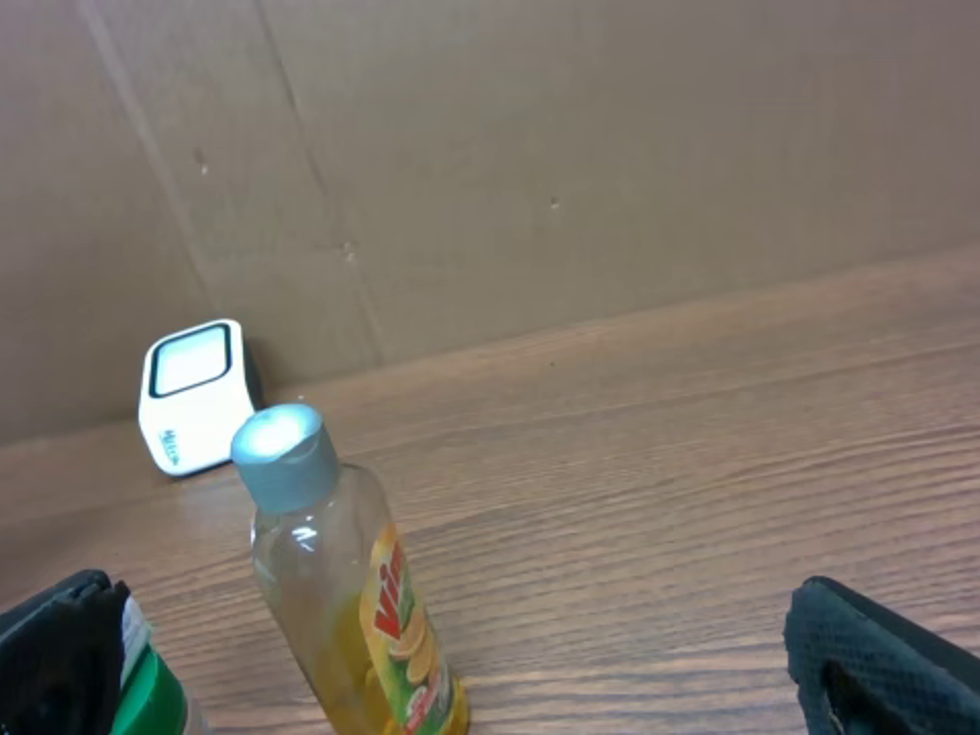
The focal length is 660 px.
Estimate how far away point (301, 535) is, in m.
0.22
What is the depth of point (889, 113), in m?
0.53
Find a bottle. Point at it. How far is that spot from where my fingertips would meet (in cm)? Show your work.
Where the fingertips would meet: pixel (470, 608), depth: about 9.5 cm
Bottle: pixel (344, 599), depth: about 22.2 cm
Forward = object depth - fingertip depth = 22.2 - 9.5 = 12.7 cm
Right of the fingertips: about -4.3 cm
Down from the fingertips: about 4.4 cm
Distance = sqrt(forward^2 + right^2 + down^2) = sqrt(12.7^2 + (-4.3)^2 + 4.4^2) = 14.1 cm
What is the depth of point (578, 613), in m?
0.32
